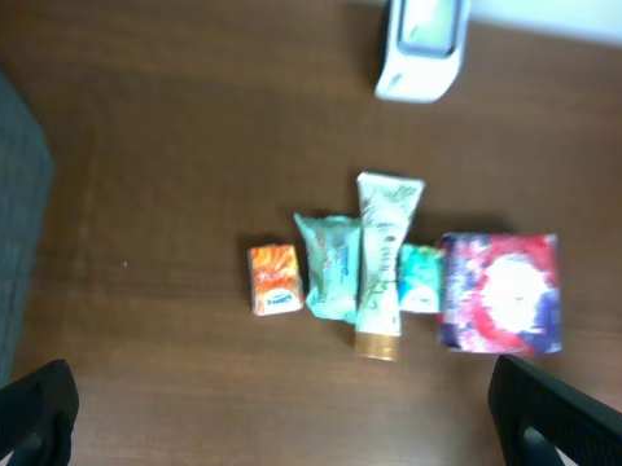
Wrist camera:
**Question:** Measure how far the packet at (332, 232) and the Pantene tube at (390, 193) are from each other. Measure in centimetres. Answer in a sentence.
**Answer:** In the real scene, the packet at (332, 232) and the Pantene tube at (390, 193) are separated by 8.8 cm, point to point.

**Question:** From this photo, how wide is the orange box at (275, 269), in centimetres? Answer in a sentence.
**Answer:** The physical width of the orange box at (275, 269) comes out to 5.4 cm.

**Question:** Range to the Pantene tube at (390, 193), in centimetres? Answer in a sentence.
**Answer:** The Pantene tube at (390, 193) lies at roughly 49.9 cm from the camera.

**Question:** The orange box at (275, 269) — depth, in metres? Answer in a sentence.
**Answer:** The orange box at (275, 269) is at a depth of 0.471 m.

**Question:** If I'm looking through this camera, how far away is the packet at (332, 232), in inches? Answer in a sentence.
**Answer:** The packet at (332, 232) lies at roughly 18.8 in from the camera.

